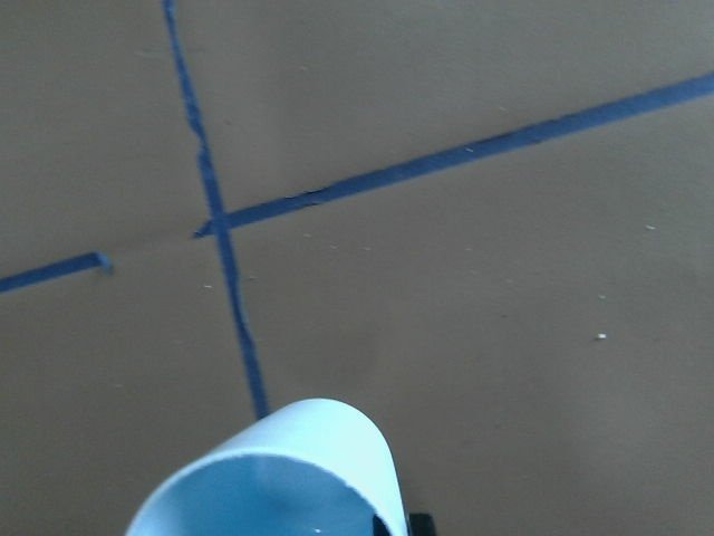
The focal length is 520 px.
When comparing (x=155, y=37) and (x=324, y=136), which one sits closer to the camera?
(x=324, y=136)

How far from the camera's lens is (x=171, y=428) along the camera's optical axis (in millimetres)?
356

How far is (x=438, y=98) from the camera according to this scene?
0.314 m

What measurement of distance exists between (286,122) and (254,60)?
47 mm

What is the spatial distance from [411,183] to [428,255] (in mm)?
45

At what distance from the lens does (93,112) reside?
36.9 centimetres

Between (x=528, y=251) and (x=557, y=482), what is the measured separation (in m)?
0.136

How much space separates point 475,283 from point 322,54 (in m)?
0.174

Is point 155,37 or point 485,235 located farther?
point 155,37

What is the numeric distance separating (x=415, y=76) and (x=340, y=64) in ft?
0.160

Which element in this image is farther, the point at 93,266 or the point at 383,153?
the point at 93,266

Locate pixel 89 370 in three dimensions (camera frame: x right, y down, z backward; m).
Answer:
(-0.193, 0.075, -0.371)

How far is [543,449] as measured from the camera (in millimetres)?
302

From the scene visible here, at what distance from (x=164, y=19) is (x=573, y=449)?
38.2 cm

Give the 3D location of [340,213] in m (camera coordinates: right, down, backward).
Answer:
(-0.011, -0.033, -0.328)

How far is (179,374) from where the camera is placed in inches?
13.94

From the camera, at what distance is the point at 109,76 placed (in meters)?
0.365

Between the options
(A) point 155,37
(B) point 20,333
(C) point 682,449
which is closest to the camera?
(C) point 682,449

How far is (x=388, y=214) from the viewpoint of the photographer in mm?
321

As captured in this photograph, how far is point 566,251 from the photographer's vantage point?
0.979 feet

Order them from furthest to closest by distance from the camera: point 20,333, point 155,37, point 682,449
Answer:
point 20,333 → point 155,37 → point 682,449

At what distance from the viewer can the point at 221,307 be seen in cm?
34.6

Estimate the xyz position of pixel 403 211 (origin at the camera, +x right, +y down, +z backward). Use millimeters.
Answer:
(28, -34, -319)
